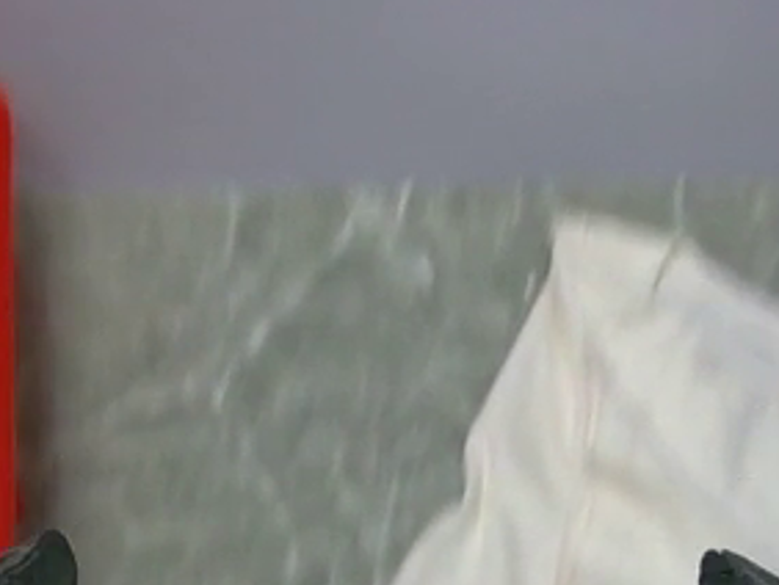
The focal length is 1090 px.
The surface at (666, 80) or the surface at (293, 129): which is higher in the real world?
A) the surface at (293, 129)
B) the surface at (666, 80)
B
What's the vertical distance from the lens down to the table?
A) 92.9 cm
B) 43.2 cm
B
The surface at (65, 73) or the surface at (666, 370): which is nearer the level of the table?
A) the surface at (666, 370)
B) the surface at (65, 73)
A
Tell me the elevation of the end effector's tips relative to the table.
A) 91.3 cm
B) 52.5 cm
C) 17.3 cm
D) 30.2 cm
D
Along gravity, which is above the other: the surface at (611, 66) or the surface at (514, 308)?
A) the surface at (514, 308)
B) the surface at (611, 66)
B
